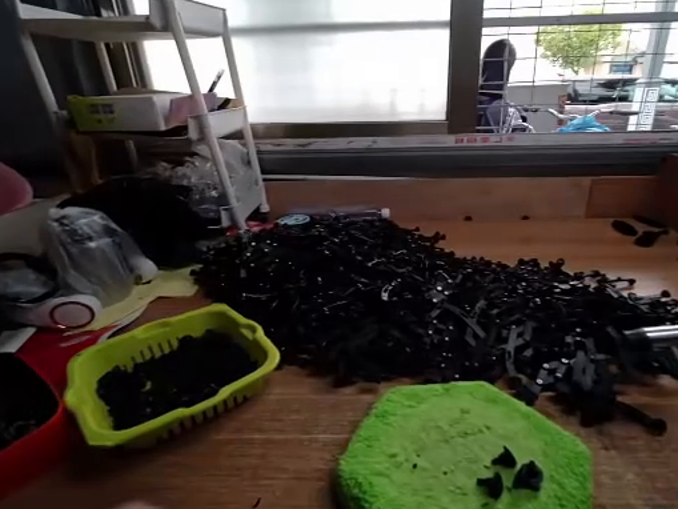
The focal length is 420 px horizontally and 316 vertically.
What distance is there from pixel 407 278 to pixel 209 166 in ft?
1.60

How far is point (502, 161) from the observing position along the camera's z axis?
0.88 meters

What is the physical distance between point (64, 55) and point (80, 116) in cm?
25.0

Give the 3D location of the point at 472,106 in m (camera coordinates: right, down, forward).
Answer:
(0.286, -0.421, 0.823)

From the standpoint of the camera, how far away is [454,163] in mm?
894

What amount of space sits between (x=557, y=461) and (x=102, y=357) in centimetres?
46.2

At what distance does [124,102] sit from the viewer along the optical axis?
2.194 feet

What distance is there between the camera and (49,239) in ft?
2.02

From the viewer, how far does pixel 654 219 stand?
2.937 ft

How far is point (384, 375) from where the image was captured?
48.4cm

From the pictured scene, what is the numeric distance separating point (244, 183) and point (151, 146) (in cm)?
30.5

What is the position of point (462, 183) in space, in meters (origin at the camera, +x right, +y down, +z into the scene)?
(0.286, -0.217, 0.927)

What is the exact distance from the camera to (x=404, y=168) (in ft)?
3.02

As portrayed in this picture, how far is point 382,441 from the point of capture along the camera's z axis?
388mm

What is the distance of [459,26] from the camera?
71.8cm

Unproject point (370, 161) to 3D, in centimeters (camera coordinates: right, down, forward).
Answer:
(7.2, -28.4, 92.1)

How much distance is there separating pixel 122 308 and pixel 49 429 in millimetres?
284

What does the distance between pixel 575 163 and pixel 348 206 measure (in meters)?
0.54
